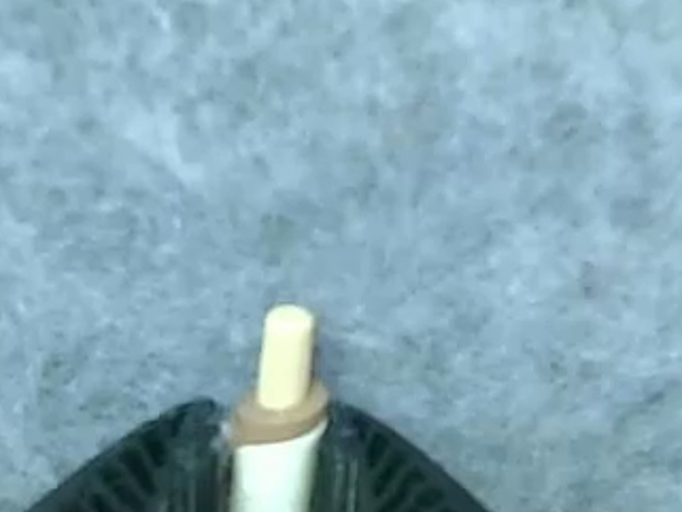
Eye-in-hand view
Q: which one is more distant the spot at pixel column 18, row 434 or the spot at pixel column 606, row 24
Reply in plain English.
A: I'd go with the spot at pixel column 18, row 434.
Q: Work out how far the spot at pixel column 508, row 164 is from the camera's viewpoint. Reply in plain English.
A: 10.5 centimetres from the camera.
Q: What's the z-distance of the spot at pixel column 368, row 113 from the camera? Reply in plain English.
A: That's 10.1 centimetres.
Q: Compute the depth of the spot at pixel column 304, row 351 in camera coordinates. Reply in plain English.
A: It's roughly 11.3 centimetres from the lens.
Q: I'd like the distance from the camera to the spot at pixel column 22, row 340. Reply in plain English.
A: About 11.3 centimetres.
